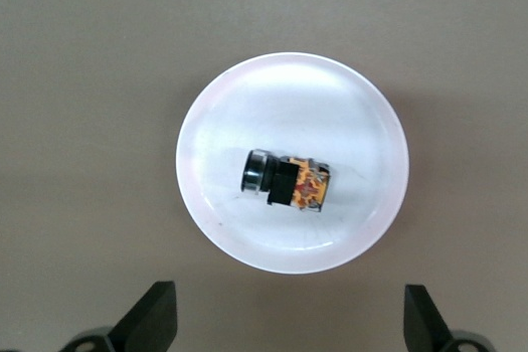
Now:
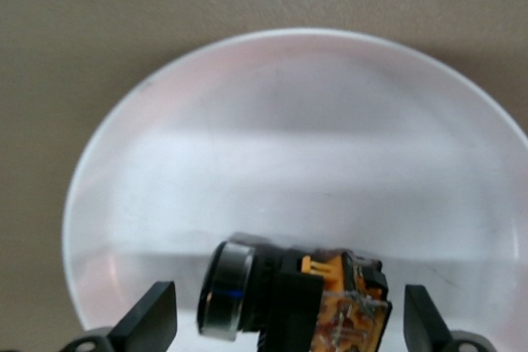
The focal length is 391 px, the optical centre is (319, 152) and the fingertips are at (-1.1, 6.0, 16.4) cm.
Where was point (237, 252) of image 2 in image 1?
[259, 155]
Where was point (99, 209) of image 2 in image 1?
[190, 134]
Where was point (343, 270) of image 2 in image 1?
[309, 163]
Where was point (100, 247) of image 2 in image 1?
[189, 154]
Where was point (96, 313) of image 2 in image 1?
[185, 187]
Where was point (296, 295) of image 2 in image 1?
[286, 170]
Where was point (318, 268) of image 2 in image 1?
[297, 162]
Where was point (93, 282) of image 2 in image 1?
[184, 171]
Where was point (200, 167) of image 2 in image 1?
[241, 115]
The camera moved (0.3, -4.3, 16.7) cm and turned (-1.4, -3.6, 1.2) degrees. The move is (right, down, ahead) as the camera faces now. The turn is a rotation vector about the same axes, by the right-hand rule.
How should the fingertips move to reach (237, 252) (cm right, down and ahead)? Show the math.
Match in image 1: (259, 155)
Lens distortion: small
Without the rotation = (259, 155) rotated by (1.4, 3.6, -1.2) degrees = (284, 146)
Parallax in y = 146 - 252 = -106 px
Pixels from centre = 146 - 152 = -6 px
Depth = (focal length * move down - pixels from centre * move ahead) / parallax = (391 * (-4.3) - (-6) * 16.7) / (-106) = (-1681.3 - (-100.2)) / (-106) = -1581.1 / (-106) = 14.9 cm
Right of the camera = (x - centre x) * depth / focal length = (237 - 319) * 14.9 / 391 = -3.1 cm
Down from the camera = (y - centre y) * depth / focal length = (252 - 152) * 14.9 / 391 = 3.8 cm
From the fingertips = (right, down, depth) - fingertips = (-3.1, 3.8, 14.9) - (-1.1, 6.0, 16.4) = (-2.0, -2.2, -1.5) cm
Between the fingers? no
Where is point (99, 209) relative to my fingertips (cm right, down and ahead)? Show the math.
Match in image 1: (190, 134)
Lens distortion: small
Without the rotation = (190, 134) rotated by (1.4, 3.6, -1.2) degrees = (216, 127)
Parallax in x = 216 - 99 = 117 px
Pixels from centre = 216 - 319 = -103 px
Depth = (focal length * move right - pixels from centre * move ahead) / parallax = (391 * 0.3 - (-103) * 16.7) / 117 = (117.3 - (-1720.1)) / 117 = 1837.4 / 117 = 15.7 cm
Right of the camera = (x - centre x) * depth / focal length = (99 - 319) * 15.7 / 391 = -8.8 cm
Down from the camera = (y - centre y) * depth / focal length = (209 - 152) * 15.7 / 391 = 2.3 cm
From the fingertips = (right, down, depth) - fingertips = (-8.8, 2.3, 15.7) - (-1.1, 6.0, 16.4) = (-7.7, -3.7, -0.7) cm
Between the fingers? no
